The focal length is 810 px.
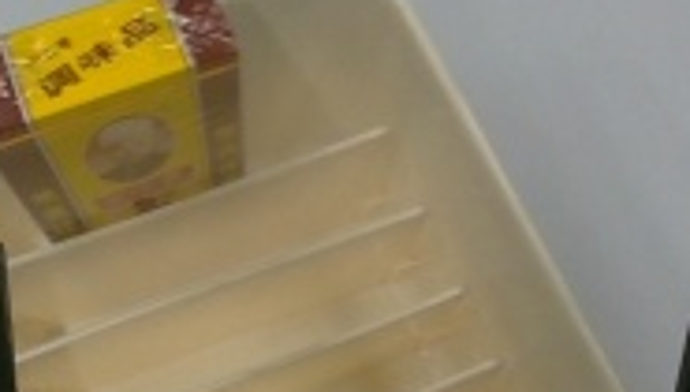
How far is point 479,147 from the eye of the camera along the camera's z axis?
0.21 metres

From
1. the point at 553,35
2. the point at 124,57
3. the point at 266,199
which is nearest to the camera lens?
the point at 124,57

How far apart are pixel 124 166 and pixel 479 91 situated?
0.17 m

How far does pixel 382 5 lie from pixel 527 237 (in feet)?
0.25

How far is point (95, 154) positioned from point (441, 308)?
0.331 ft

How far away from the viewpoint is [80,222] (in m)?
0.21

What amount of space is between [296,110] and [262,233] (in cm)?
4.3

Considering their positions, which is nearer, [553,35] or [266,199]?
[266,199]

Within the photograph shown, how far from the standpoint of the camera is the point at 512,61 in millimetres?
335

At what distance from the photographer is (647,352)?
28.6cm

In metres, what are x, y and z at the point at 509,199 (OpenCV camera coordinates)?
(0.039, 0.001, 0.201)

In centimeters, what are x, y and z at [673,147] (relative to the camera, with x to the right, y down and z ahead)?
(12.3, -1.8, 32.3)

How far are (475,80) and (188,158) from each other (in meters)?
0.16

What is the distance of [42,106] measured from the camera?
0.16m

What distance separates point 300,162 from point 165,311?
5.7 centimetres

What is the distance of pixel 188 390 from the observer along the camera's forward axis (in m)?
0.25

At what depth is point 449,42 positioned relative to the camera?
337 millimetres

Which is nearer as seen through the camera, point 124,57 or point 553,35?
point 124,57

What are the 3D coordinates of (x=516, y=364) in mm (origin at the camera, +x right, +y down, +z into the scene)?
(44, 43, 211)

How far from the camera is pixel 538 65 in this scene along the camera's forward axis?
33.5 centimetres

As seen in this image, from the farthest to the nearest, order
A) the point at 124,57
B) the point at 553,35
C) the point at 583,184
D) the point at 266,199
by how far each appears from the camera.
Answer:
the point at 553,35 → the point at 583,184 → the point at 266,199 → the point at 124,57

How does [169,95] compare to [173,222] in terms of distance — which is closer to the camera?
[169,95]

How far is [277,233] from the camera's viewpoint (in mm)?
243
